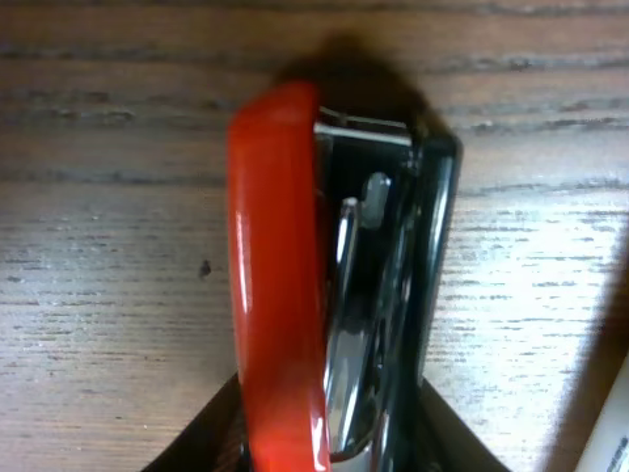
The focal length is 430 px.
1. Need the closer of the spot at 165,303 and the spot at 256,213 to the camera.
spot at 256,213
2. what is distance of the spot at 505,258 to the camera
Use meters. Roughly is fine. Just the number.
0.08
3. Next, the distance between the spot at 256,213 and the spot at 165,303. Use meters. Roughly is fine. Just the number.
0.05
4. In this picture, how far from the camera is the spot at 88,261? Use meters. Roughly is fine. Just the number.
0.09
5. Less than 0.2 m from the camera: is that where the spot at 214,83 is? (yes/no)
yes
